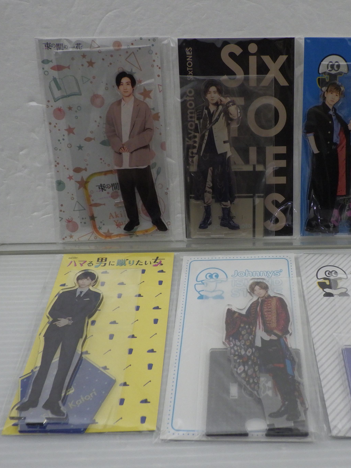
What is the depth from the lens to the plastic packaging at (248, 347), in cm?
47.4
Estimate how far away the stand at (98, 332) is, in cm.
47.7
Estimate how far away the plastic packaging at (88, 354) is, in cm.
47.7
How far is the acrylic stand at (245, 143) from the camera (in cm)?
54.5
